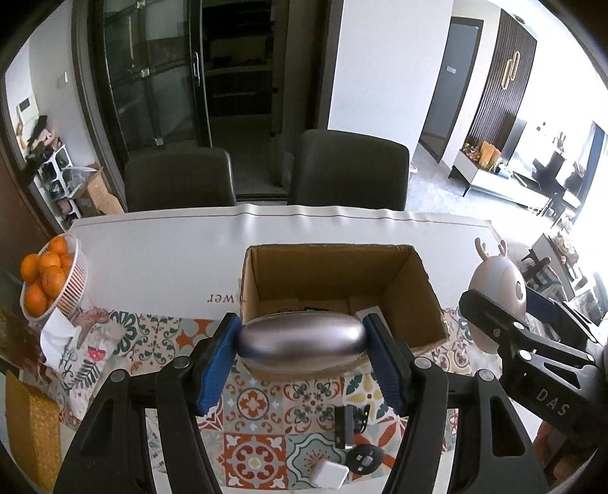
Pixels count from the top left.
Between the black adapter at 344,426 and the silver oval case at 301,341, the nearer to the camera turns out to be the silver oval case.
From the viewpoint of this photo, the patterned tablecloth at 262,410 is 29.8 centimetres away.
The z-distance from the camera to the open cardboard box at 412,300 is 31.0 centimetres.
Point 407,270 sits 32.4 centimetres from the camera.
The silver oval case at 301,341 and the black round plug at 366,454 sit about 29.9 centimetres from each other.
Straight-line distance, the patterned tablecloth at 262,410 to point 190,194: 54.9 centimetres.
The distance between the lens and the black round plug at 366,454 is 23.9 centimetres.
